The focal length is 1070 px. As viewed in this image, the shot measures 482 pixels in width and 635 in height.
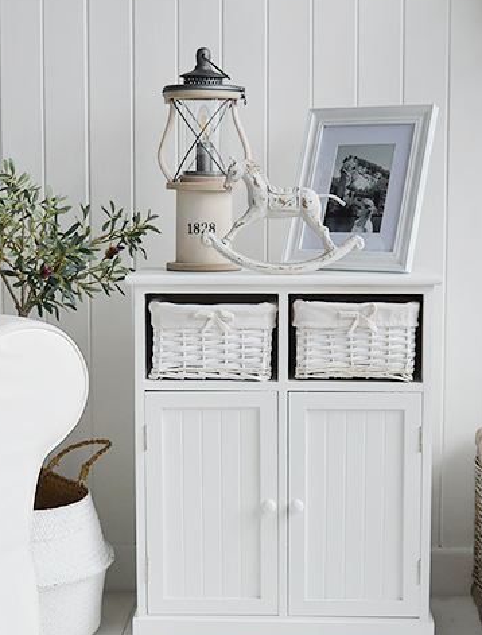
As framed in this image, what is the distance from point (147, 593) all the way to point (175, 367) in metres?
0.46

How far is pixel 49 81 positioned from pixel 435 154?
0.91 m

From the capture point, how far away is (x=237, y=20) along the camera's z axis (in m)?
2.44

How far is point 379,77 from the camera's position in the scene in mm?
2443

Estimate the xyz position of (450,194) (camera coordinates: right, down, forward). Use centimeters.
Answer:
(48, -28, 246)

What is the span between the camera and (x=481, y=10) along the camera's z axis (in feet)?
7.90

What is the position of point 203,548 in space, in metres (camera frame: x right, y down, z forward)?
(-0.07, 0.46, 2.18)

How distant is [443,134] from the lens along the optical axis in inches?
96.5

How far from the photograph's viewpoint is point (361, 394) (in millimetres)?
2134

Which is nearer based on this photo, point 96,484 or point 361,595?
point 361,595

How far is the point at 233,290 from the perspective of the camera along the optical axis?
213cm

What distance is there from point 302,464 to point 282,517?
11 centimetres

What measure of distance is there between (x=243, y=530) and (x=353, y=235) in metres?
0.64

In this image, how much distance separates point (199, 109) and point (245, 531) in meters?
0.93

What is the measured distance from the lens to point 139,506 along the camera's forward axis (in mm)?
2182

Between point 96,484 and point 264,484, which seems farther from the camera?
point 96,484

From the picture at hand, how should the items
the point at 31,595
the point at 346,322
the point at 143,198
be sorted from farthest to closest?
the point at 143,198 → the point at 346,322 → the point at 31,595

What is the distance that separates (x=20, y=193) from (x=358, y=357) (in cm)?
77

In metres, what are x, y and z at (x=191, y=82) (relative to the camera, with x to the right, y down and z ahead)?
(-0.10, -0.49, 2.21)

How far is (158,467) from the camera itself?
217cm

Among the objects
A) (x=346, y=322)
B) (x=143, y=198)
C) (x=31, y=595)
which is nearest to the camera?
(x=31, y=595)

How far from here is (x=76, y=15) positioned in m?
2.46
